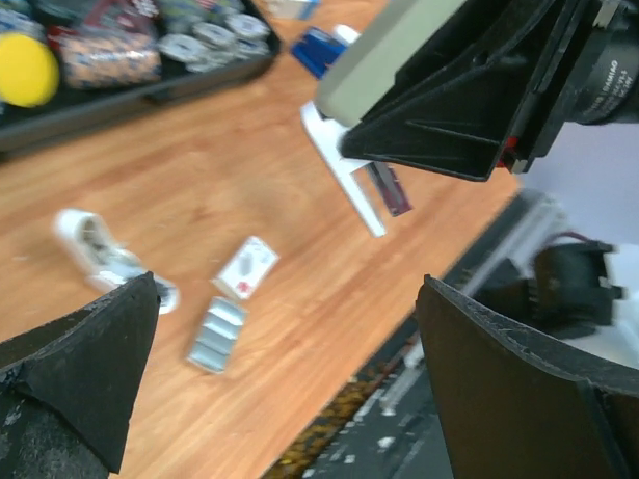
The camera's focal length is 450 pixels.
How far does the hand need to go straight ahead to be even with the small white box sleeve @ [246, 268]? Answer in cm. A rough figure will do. 14 cm along the approach axis.
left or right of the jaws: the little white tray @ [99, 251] I'm going with left.
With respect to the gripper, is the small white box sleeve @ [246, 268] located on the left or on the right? Pretty sure it's left.
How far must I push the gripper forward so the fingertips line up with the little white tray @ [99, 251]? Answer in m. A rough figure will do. About 0.10 m, forward only.
